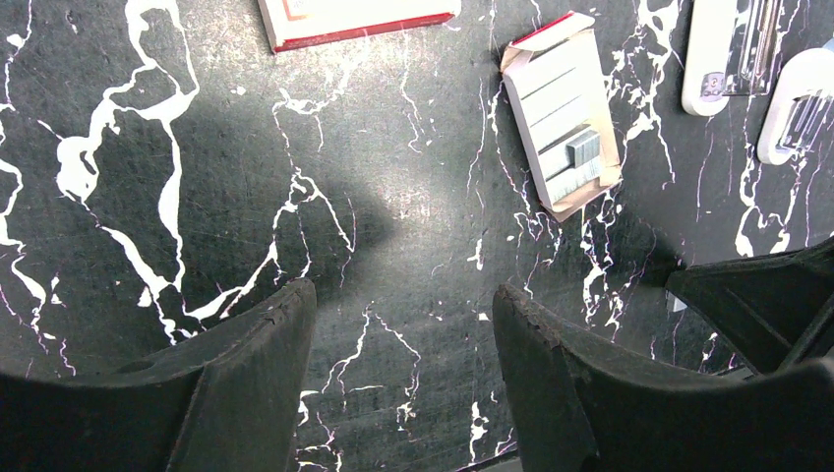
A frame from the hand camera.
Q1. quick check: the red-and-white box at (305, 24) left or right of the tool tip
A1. Confirmed: left.

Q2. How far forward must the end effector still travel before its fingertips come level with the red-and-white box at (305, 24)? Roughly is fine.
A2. About 0.06 m.

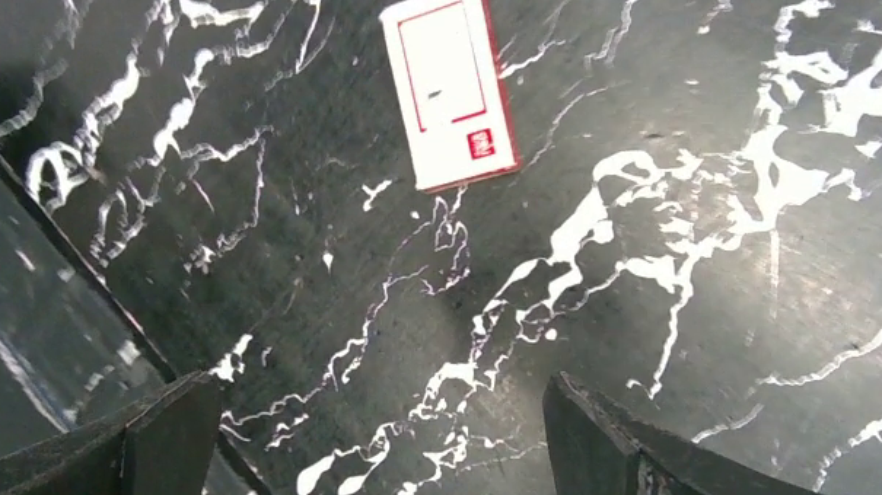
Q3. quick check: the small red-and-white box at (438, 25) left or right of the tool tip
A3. Confirmed: right.

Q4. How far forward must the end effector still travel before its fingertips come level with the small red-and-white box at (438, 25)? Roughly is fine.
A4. About 0.15 m.

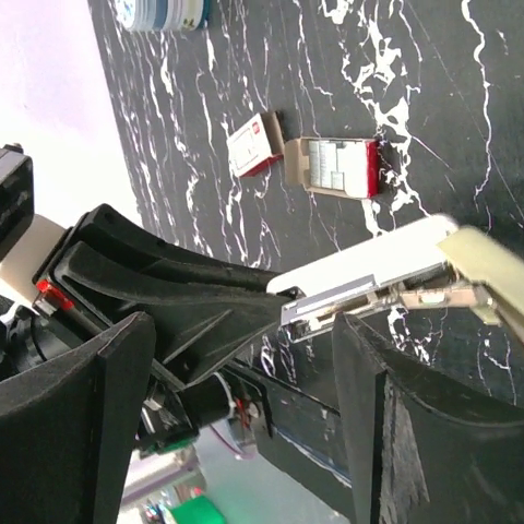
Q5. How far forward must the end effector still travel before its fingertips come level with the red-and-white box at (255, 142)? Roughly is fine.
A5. About 0.26 m.

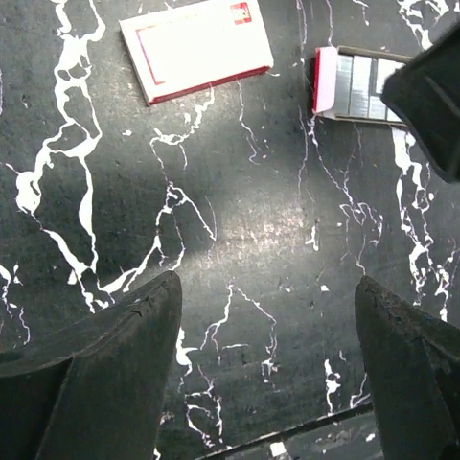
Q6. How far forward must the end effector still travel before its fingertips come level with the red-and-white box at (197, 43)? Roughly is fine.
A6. About 0.12 m.

